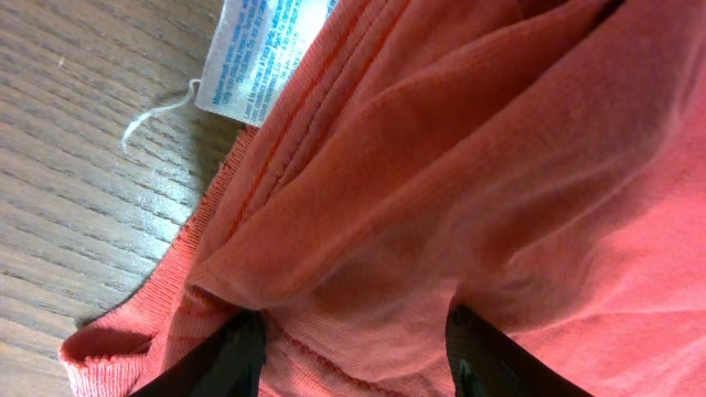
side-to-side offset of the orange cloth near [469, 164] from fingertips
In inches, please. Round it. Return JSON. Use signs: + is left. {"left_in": -1}
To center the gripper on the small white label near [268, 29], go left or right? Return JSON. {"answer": "left"}
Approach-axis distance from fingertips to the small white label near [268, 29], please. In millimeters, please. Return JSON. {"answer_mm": 7}
